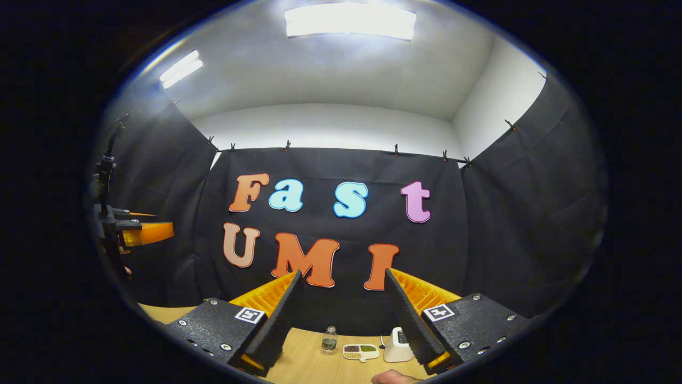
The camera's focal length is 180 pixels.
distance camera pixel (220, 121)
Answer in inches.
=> Roughly 82.3 in
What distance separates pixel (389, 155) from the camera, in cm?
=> Roughly 107.8 cm
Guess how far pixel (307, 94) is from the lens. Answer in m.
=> Roughly 2.063 m
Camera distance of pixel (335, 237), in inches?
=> Roughly 33.9 in
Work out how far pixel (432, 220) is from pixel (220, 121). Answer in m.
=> Roughly 3.282 m
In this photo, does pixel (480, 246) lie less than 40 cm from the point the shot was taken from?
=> No
